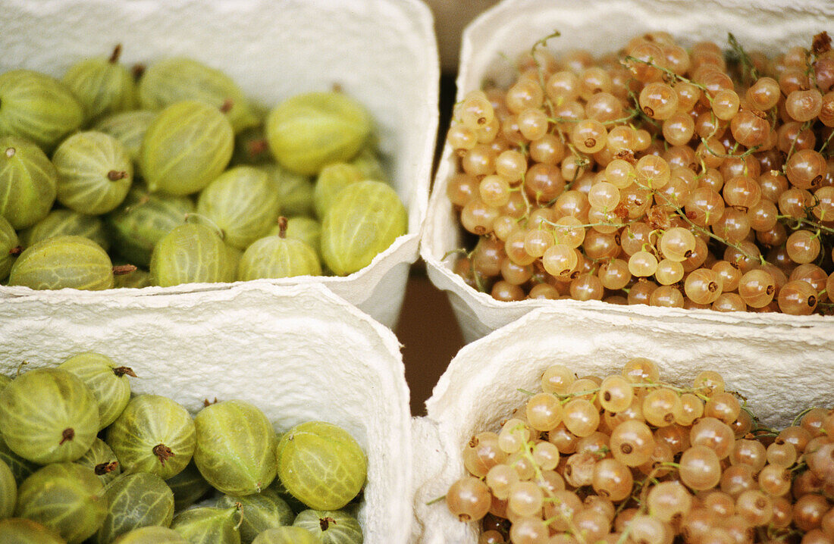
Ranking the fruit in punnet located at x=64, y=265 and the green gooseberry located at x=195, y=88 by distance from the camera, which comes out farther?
green gooseberry
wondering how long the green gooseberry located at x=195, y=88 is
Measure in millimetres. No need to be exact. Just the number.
27
